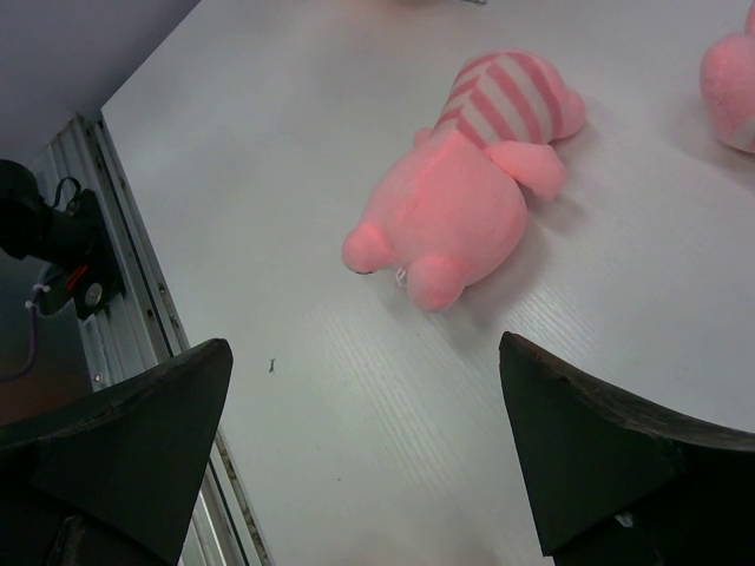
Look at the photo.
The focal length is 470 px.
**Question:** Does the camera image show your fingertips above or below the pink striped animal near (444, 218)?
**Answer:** Below.

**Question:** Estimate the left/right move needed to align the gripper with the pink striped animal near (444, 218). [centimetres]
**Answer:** 4.7 centimetres to the right.

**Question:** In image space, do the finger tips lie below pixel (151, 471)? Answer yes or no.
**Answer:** No.

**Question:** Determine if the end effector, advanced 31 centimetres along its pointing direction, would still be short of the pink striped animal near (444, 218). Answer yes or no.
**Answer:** No.

